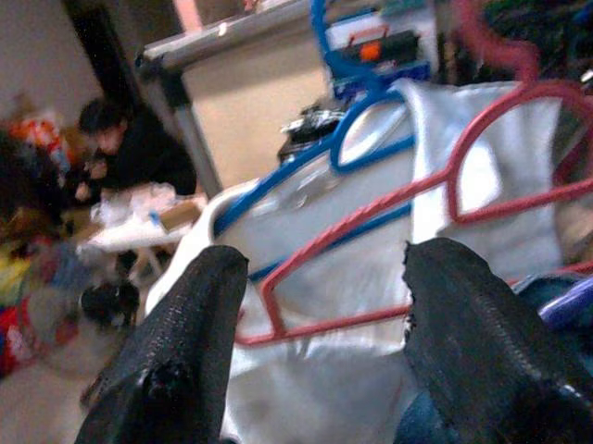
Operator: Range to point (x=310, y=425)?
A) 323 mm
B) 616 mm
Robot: A)
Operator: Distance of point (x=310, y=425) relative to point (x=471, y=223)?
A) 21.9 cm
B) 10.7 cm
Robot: A)
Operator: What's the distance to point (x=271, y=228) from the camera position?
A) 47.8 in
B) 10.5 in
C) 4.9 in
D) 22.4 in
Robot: B)
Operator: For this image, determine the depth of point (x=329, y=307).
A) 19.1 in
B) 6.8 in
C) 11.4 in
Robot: C)
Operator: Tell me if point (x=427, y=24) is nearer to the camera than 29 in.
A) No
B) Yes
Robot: A)
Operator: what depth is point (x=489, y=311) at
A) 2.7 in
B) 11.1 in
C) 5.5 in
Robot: A)
